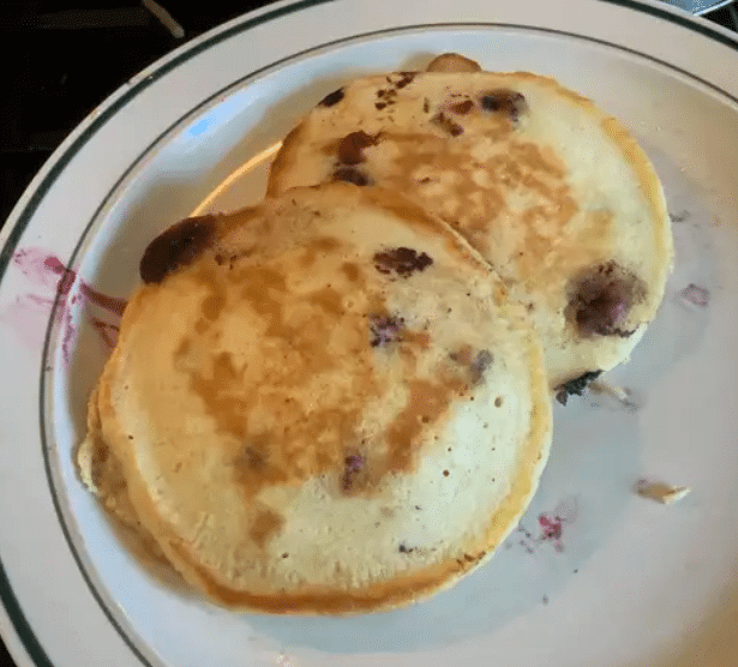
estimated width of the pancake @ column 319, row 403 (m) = 0.124
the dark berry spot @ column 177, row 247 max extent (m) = 0.027
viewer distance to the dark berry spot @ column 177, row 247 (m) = 0.401
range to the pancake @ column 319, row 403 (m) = 0.370
